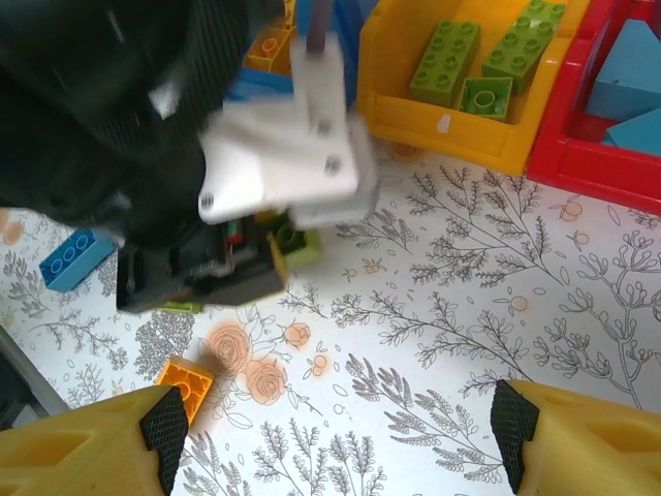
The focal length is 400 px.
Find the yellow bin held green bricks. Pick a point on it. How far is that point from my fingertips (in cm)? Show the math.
Where the fingertips would meet: at (338, 401), depth ~ 9.3 cm
Yellow bin held green bricks: at (445, 59), depth ~ 29.1 cm
Forward = object depth - fingertip depth = 29.1 - 9.3 = 19.8 cm
Right of the fingertips ~ 8.0 cm
Down from the fingertips ~ -17.2 cm
Straight-line distance = sqrt(forward**2 + right**2 + down**2) = sqrt(19.8**2 + 8.0**2 + (-17.2)**2) = 27.4 cm
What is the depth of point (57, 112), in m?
0.118
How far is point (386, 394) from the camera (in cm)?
24.8
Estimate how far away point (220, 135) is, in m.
0.176
